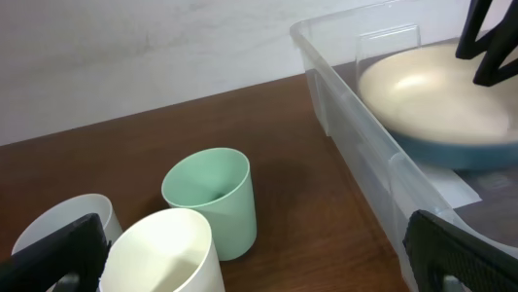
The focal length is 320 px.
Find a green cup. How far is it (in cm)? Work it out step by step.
Position in the image: (207, 181)
Opposite edges: (186, 157), (256, 232)
Span in pixels = sqrt((256 - 186)**2 + (232 - 157)**2) = 103 px
Actual span ~ 9.7 cm
Distance from the camera = focal length * actual span / span in pixels = 320 * 9.7 / 103 = 30.1 cm
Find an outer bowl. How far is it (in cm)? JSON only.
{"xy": [465, 126], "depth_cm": 35.1}
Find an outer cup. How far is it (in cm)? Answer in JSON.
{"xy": [162, 259], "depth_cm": 25.5}
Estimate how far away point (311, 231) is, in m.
0.304
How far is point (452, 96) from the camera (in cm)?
39.3
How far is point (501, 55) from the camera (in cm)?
21.6
